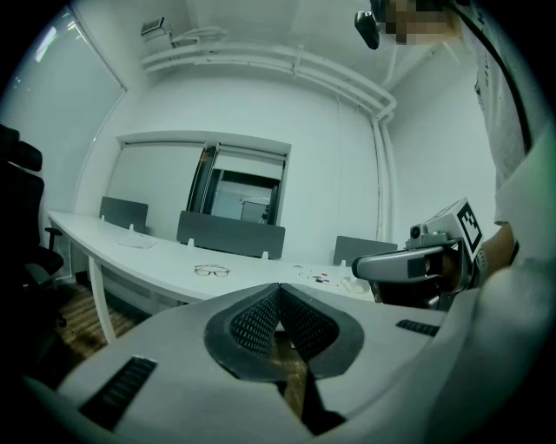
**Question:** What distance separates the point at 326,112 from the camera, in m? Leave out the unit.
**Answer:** 1.281

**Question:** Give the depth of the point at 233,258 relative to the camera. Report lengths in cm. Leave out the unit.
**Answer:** 81.1

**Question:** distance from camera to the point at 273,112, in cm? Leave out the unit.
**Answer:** 115.3

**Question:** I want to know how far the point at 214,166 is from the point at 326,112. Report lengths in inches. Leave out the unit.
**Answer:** 58.1

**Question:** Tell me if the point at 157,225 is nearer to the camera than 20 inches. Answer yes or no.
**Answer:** No.

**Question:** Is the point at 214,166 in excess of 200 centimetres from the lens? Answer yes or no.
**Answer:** No.

